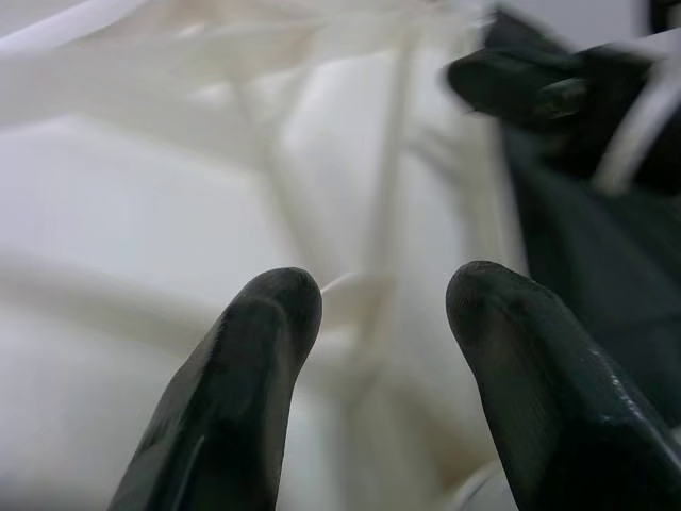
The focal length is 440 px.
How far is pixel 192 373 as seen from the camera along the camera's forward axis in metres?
0.062

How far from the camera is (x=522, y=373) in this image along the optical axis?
65mm

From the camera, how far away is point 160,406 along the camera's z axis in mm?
62

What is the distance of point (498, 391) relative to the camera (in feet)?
0.245

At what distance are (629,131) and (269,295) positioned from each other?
165 mm

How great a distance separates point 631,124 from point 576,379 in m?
0.153

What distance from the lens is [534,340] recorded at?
6.5 cm

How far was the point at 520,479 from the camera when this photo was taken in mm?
68

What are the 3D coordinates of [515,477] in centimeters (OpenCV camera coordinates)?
(2.8, 3.7, 7.0)

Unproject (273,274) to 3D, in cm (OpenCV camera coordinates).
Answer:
(-1.5, 0.4, 9.3)

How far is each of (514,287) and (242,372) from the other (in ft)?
0.163

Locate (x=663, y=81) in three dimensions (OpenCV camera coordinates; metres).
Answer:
(0.118, -0.064, 0.159)

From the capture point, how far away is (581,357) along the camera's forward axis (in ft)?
0.201

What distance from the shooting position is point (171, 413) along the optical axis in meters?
0.059

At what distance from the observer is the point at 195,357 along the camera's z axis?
6.6 cm
